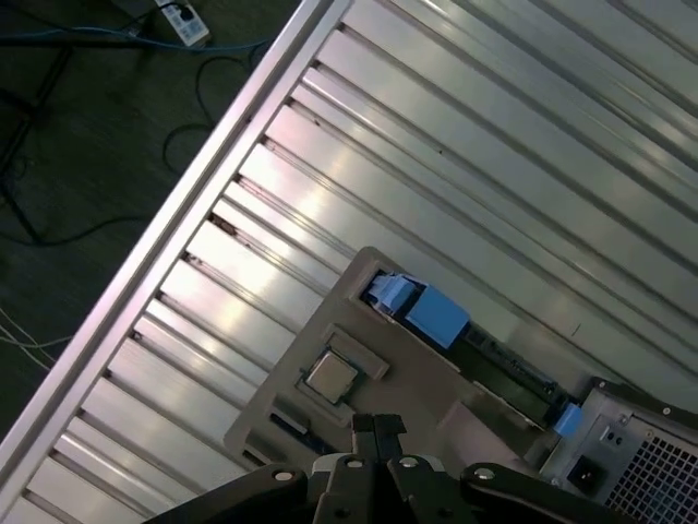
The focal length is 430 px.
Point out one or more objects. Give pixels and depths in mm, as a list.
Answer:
- grey fixture [425, 382]: 365 mm
- disk [425, 311]: 213 mm
- small square chip [331, 374]: 350 mm
- computer case [644, 459]: 302 mm

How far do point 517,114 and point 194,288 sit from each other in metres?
0.320

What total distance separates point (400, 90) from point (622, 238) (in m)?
0.236

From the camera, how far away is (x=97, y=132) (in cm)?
117.8

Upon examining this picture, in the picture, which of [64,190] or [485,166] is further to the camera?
[64,190]

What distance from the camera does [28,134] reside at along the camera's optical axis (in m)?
1.170

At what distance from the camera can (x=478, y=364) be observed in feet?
0.715

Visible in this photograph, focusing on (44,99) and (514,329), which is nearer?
(514,329)

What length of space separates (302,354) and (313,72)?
24.1 centimetres

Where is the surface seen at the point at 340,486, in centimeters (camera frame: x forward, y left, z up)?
(9.9, 0.1, -5.1)

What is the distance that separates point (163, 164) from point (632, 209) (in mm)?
1129

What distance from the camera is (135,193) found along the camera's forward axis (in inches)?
46.51

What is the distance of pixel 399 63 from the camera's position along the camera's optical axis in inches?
14.89

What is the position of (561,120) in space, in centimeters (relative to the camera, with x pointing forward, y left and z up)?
(38.1, -19.0, 13.0)

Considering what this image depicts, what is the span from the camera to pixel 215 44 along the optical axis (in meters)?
1.197

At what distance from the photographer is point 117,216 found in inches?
46.43

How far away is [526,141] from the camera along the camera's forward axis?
379 millimetres

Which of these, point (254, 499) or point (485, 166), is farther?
point (485, 166)
